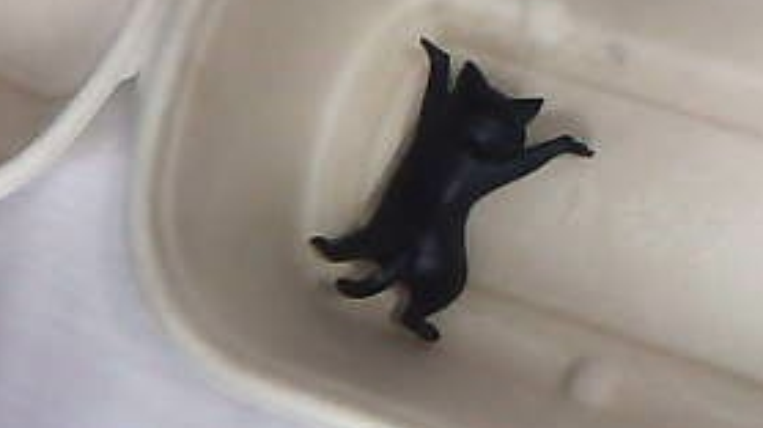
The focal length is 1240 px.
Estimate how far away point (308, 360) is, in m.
0.243
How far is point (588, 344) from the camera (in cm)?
26.5
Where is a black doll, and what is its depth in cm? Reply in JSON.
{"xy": [435, 196], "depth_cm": 26.1}
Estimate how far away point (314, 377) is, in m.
0.236
